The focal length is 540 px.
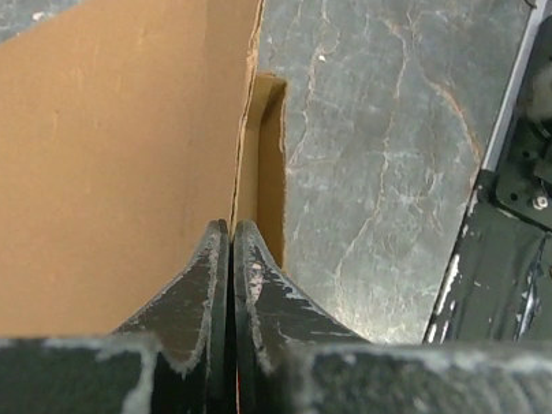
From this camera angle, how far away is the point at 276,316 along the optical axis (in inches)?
3.33

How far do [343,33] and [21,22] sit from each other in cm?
25.8

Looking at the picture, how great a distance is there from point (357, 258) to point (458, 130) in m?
0.142

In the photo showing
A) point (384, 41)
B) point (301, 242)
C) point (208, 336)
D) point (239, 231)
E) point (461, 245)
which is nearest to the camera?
point (208, 336)

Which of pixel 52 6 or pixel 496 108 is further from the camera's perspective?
pixel 496 108

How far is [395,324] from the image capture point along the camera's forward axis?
0.386m

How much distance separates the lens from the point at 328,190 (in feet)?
1.320

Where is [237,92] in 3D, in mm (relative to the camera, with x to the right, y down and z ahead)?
(-12, -34, 155)

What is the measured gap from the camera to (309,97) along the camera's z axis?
0.419 meters

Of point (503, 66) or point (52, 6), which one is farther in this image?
point (503, 66)

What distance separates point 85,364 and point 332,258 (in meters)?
0.360

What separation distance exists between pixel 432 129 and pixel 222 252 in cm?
35.5

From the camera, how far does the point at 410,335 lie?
1.268 ft

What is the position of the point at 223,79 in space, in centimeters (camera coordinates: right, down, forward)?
(-1.7, -4.2, 17.1)

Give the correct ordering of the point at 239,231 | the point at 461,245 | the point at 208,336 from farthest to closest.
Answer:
the point at 461,245 → the point at 239,231 → the point at 208,336

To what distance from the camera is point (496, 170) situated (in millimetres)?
435

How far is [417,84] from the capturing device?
445 mm

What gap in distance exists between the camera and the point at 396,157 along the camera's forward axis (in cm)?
42.2

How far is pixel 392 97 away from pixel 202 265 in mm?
360

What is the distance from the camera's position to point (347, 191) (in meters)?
0.405

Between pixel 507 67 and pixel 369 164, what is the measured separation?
0.166 metres

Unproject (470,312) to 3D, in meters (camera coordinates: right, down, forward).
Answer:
(0.139, 0.075, 0.400)

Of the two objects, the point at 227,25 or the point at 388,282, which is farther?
the point at 388,282
